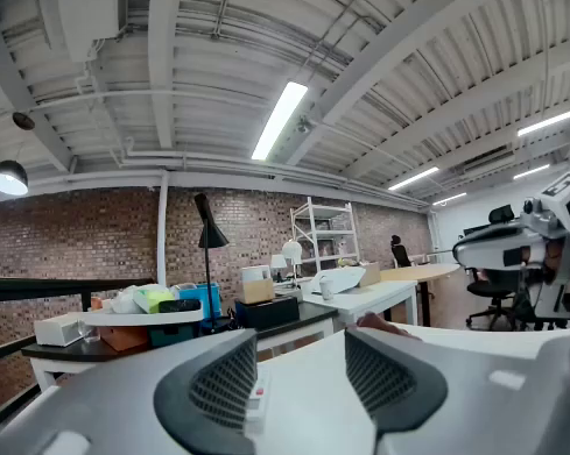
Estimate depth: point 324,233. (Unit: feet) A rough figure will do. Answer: 9
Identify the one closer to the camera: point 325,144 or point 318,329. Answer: point 318,329
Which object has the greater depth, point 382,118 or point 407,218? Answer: point 407,218
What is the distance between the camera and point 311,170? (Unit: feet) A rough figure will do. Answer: 10
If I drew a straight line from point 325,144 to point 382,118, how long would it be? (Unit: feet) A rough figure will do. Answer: 3
